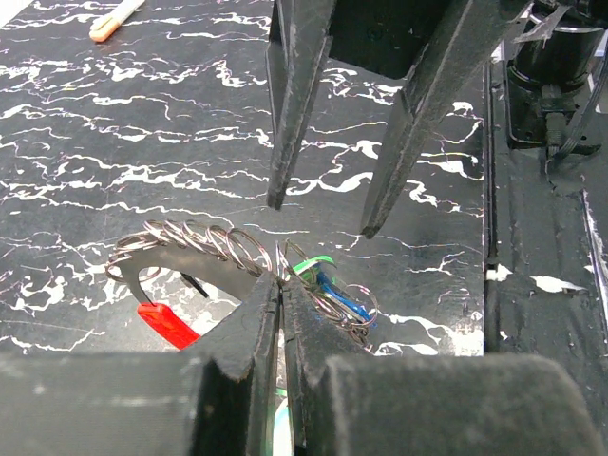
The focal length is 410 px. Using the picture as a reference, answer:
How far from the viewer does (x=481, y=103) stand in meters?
0.40

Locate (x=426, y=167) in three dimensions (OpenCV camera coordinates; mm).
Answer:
(103, -51, 354)

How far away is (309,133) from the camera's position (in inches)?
15.57

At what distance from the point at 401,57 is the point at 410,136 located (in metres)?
0.06

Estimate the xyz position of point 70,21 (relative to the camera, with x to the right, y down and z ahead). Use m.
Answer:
(-0.354, -0.313, 0.605)

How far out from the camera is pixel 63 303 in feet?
1.02

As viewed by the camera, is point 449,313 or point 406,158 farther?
point 449,313

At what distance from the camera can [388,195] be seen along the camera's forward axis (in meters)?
0.14

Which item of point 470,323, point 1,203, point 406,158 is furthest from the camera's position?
point 1,203

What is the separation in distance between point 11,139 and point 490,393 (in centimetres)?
54.9

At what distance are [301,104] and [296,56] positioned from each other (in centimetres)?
1.4

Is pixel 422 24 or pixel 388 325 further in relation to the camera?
pixel 388 325

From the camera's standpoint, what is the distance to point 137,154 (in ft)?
1.33

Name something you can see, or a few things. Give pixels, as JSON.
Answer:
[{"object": "keyring", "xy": [178, 255]}]

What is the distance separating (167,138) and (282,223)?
171mm

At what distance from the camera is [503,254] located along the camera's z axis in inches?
11.84

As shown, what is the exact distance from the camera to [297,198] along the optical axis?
0.35m

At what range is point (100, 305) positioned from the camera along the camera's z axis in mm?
305
